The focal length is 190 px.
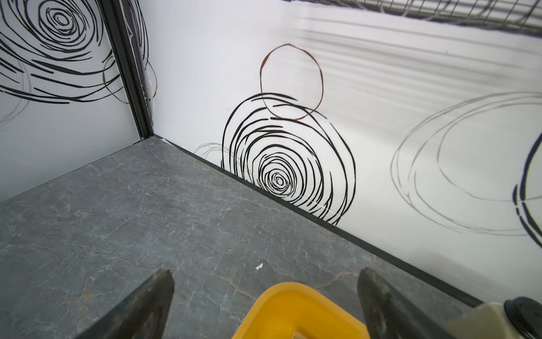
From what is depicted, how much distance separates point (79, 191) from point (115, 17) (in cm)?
35.8

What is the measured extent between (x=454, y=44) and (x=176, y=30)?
18.46 inches

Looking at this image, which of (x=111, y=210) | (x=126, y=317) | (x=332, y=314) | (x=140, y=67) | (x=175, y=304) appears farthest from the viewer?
(x=140, y=67)

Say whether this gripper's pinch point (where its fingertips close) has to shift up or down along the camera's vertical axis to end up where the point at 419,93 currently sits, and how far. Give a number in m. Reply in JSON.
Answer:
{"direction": "up", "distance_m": 0.143}

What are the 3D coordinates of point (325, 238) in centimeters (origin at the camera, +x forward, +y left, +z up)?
(35.1, -11.2, -11.9)

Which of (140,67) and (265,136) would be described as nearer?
(265,136)

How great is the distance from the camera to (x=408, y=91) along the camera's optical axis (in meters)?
0.253

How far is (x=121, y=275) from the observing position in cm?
26.6

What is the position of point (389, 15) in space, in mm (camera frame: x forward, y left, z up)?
(229, -150, 174)

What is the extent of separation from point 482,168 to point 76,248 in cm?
58.3

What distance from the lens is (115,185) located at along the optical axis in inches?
15.14

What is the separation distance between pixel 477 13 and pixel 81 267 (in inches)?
22.03

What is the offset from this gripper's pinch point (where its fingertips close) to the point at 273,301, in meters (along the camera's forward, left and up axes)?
(0.115, -0.008, -0.086)

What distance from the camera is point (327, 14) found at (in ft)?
0.852

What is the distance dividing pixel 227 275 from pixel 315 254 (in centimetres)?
14.8

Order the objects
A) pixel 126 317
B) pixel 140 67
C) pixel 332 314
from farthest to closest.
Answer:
1. pixel 140 67
2. pixel 332 314
3. pixel 126 317

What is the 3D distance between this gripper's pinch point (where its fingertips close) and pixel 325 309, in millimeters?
149

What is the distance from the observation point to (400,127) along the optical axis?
275 mm

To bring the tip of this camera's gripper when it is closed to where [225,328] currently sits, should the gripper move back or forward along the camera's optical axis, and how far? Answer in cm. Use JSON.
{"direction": "forward", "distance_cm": 14.0}

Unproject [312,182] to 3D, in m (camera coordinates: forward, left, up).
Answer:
(0.392, -0.098, -0.025)

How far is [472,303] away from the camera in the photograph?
30.1cm

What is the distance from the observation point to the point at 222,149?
18.87 inches

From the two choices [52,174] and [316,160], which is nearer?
[316,160]

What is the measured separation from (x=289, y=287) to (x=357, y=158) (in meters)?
0.224

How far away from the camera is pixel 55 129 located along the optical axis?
0.408 metres

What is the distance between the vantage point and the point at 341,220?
1.286 ft

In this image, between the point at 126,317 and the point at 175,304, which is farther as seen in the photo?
the point at 175,304
